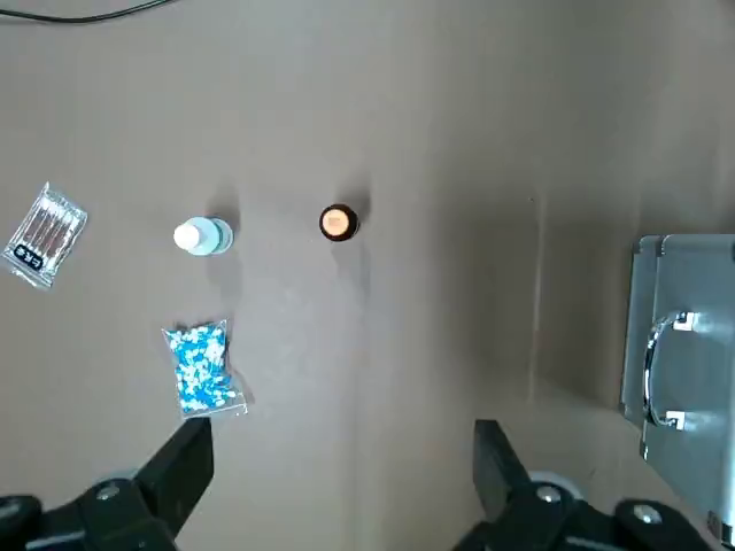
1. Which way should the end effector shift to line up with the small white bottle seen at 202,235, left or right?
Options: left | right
left
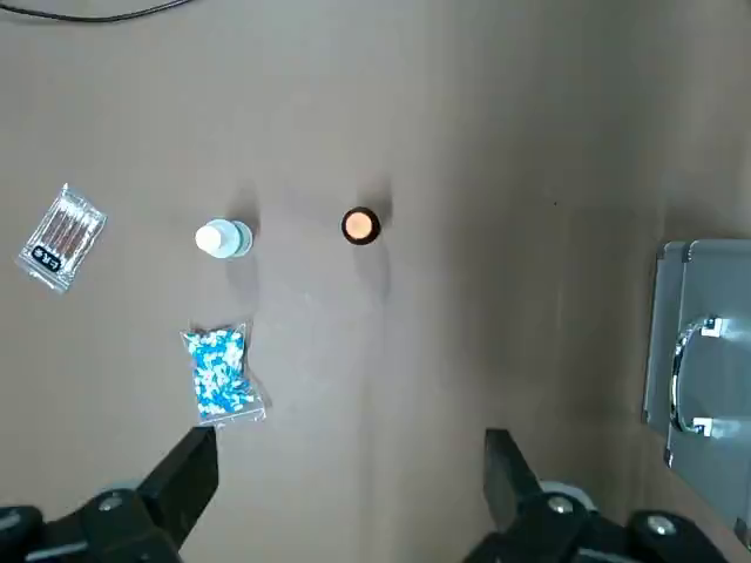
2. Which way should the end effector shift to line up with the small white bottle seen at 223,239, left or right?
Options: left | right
left
